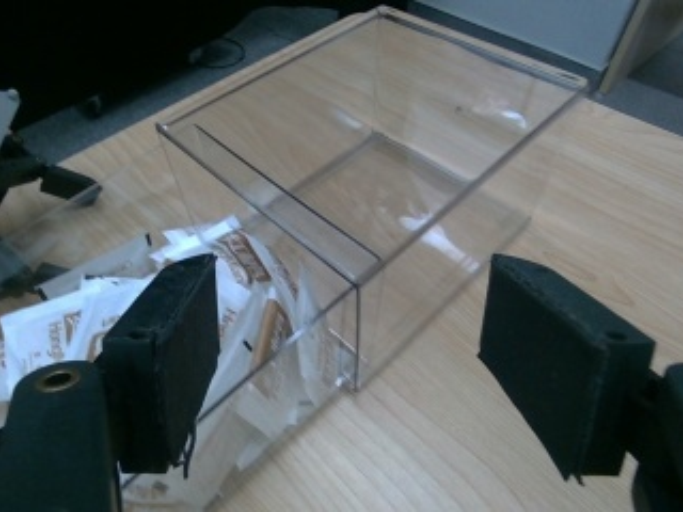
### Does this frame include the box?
yes

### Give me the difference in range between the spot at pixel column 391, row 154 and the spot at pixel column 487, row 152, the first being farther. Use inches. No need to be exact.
2 in

